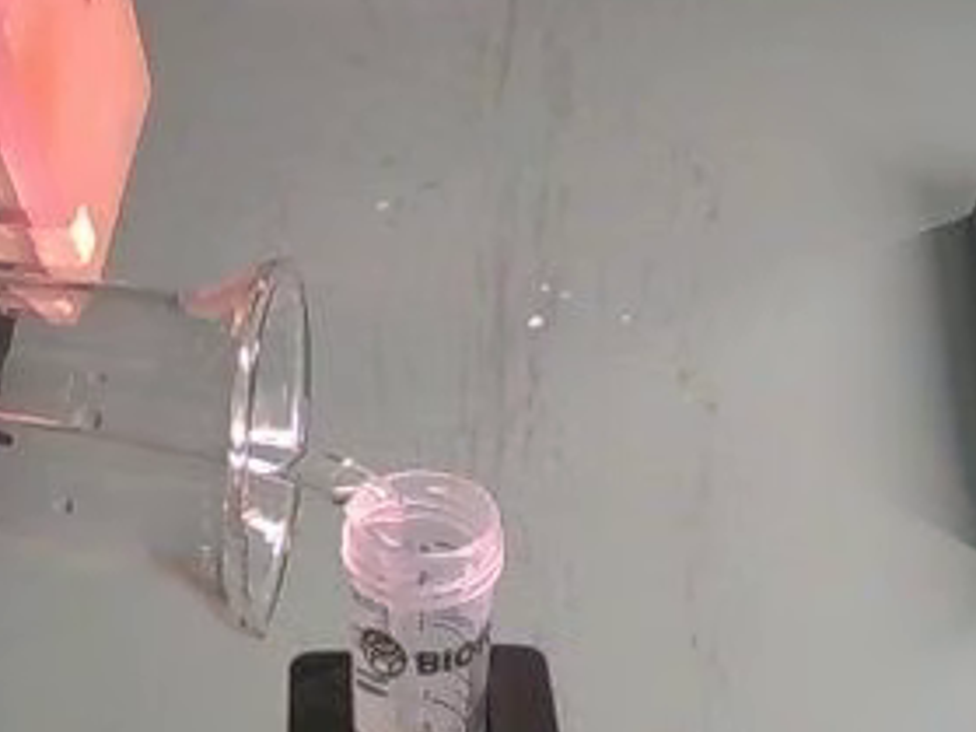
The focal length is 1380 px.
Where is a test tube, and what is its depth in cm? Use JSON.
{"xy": [418, 530], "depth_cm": 14.3}
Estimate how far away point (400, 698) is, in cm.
14.7
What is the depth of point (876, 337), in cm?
85.1
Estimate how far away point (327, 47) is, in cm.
98.9
